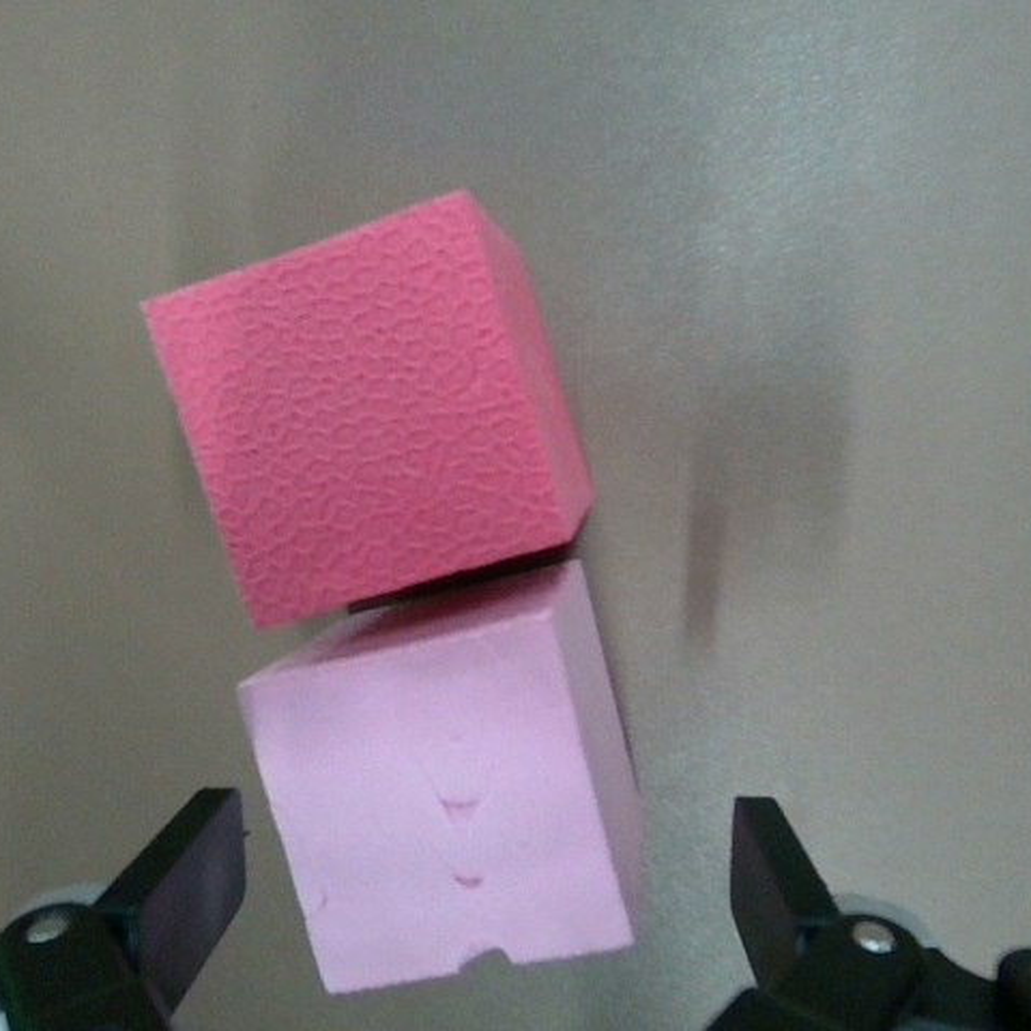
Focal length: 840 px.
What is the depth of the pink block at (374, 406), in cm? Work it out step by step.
Real size ≈ 5.9 cm
Endpoints: (317, 242), (434, 577)
Size in pixels = √((434 - 317)² + (577 - 242)²) = 355 px
Depth = focal length × real size / size in pixels = 840 × 5.9 / 355 = 14.0 cm
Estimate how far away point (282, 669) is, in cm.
15.4
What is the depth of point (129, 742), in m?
0.22
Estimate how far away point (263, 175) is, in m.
0.20
